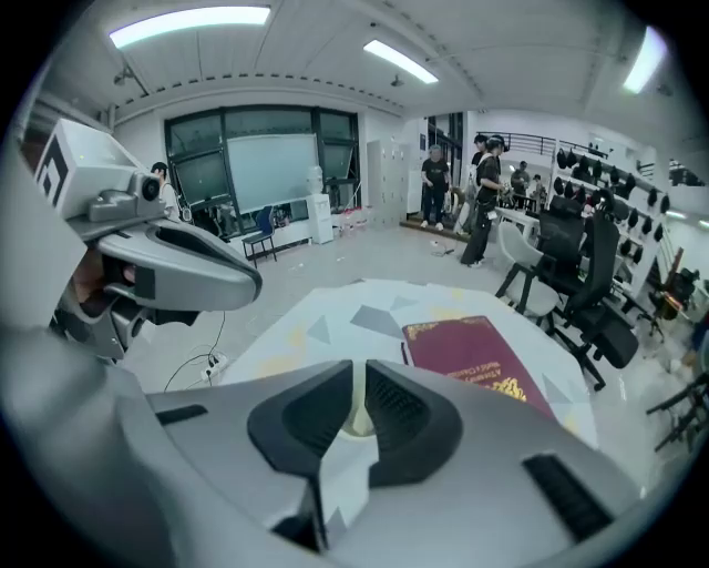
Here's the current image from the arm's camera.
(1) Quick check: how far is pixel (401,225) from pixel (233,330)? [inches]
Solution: 144.7 inches
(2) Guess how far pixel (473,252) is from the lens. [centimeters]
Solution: 193.4 centimeters
